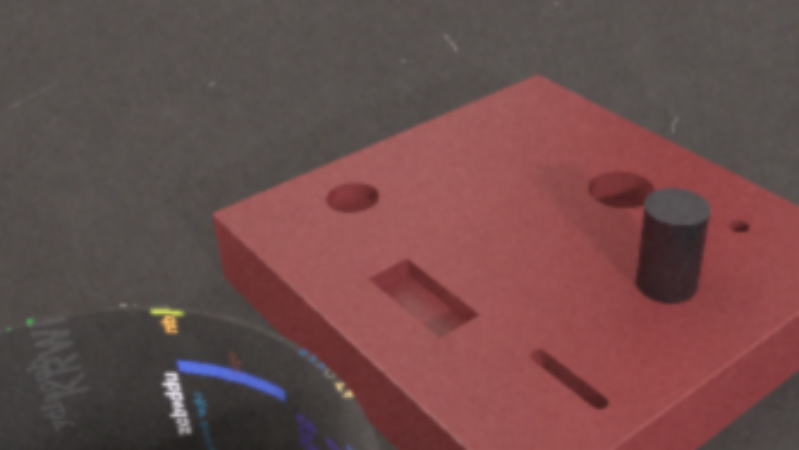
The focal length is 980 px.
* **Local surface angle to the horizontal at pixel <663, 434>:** 90°
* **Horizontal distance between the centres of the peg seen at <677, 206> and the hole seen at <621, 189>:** 1.8 in
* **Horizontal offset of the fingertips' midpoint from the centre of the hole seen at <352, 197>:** 8.0 in
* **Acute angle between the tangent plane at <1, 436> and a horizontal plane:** 90°
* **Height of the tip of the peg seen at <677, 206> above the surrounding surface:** 1.0 in
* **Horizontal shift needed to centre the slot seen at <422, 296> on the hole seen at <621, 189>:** 3.1 in
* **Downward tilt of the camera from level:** 36°
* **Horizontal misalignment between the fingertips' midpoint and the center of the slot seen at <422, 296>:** 6.0 in
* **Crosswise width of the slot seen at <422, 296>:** 0.5 in
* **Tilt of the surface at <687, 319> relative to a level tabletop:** 0°
